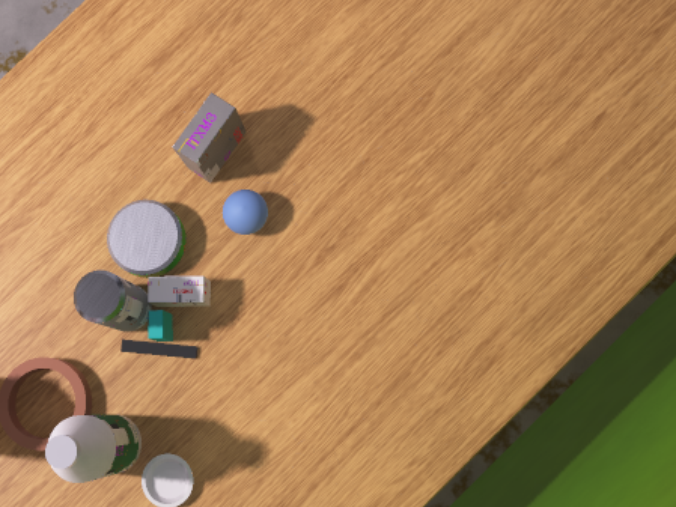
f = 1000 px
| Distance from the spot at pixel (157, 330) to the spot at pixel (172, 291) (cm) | 5cm |
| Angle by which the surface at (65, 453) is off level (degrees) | 1° |
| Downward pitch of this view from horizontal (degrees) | 81° |
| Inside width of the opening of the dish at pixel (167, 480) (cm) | 5cm |
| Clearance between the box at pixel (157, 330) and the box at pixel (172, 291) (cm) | 1cm |
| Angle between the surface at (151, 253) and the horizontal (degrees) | 0° |
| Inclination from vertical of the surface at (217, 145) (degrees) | 1° |
